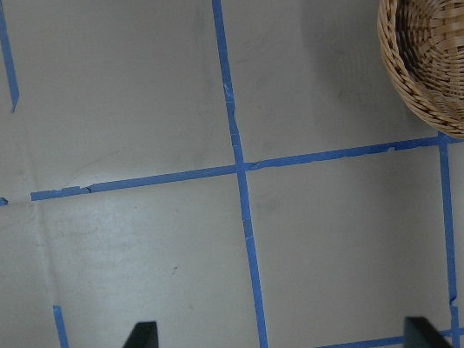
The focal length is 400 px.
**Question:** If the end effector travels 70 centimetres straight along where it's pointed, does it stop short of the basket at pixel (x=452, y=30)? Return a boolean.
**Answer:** False

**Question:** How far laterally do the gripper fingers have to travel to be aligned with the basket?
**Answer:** Right 20.7 centimetres.

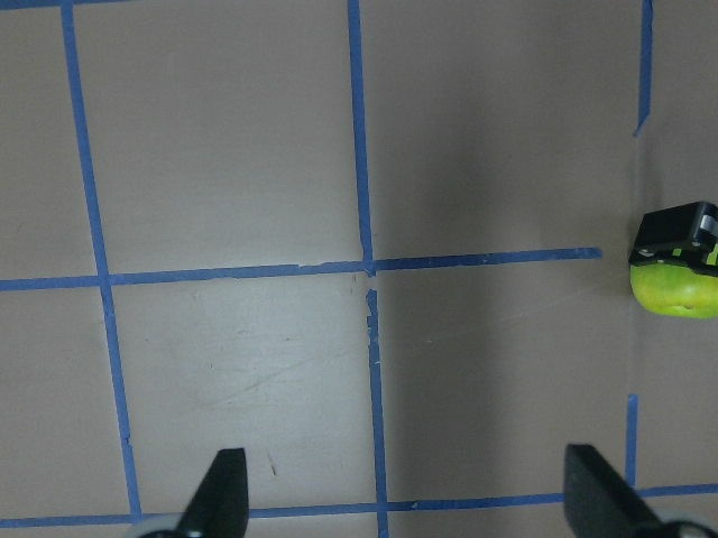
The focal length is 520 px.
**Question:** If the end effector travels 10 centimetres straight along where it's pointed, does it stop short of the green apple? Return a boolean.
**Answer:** True

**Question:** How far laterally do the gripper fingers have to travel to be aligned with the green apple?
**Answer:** Right 22.5 centimetres.

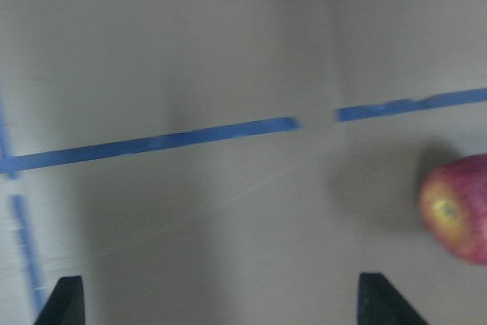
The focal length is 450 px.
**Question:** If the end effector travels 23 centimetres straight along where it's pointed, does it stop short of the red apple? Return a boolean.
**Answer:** False

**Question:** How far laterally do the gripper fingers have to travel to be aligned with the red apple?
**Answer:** Right 16.4 centimetres.

